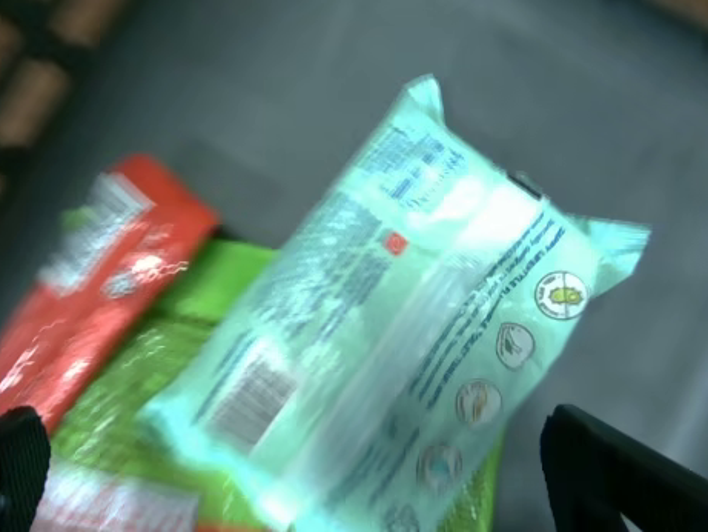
What's the distance between the gripper's fingertips and the green snack bag at (x=386, y=342)?
[A] 9.5 cm [B] 2.3 cm [C] 19.2 cm [D] 4.7 cm
D
What's the distance between the gripper's fingertips and the red packet at (x=120, y=257)?
[A] 1.6 cm [B] 3.4 cm [C] 7.2 cm [D] 0.7 cm
C
